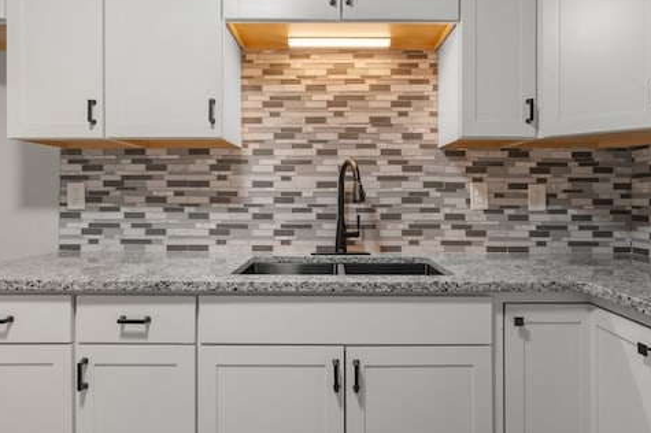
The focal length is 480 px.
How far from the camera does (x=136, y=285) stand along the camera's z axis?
1546 millimetres

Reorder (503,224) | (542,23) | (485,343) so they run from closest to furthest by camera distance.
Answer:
(485,343) < (542,23) < (503,224)

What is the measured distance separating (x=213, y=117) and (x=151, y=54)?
343 millimetres

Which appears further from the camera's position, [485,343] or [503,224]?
[503,224]

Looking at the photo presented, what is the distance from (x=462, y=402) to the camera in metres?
1.55

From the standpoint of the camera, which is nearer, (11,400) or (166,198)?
(11,400)

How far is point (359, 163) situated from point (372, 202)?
0.62ft

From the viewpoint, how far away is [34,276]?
163cm

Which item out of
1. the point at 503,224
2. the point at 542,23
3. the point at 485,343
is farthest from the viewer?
the point at 503,224

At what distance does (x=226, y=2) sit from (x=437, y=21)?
833mm

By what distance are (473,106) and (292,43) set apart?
2.73 ft

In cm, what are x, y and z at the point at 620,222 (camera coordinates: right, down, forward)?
(137, 3, 220)

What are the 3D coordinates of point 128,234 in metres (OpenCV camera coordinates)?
(-0.92, 0.08, 2.26)

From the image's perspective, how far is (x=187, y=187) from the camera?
225 centimetres

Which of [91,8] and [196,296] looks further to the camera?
[91,8]

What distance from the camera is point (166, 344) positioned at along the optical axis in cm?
157

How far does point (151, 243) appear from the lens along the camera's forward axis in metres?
2.26

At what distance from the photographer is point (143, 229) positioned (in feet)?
7.41

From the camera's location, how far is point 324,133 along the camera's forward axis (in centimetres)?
223

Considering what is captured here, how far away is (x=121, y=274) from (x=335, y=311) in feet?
2.38

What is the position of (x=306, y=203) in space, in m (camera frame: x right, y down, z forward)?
(-0.09, -0.06, 2.25)

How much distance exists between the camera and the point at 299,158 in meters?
2.24

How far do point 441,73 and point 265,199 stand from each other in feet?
3.22
